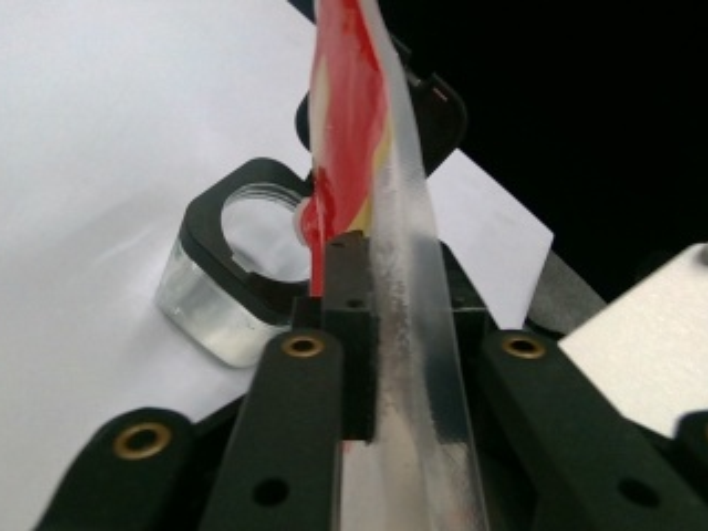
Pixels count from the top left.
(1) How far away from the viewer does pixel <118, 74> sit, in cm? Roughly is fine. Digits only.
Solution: 33
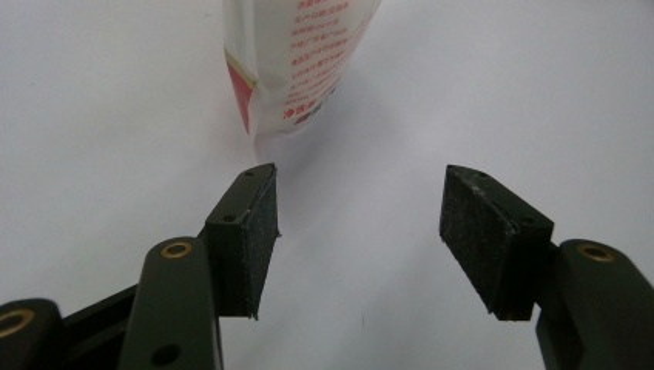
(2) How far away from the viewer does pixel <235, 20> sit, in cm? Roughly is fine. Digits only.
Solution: 10
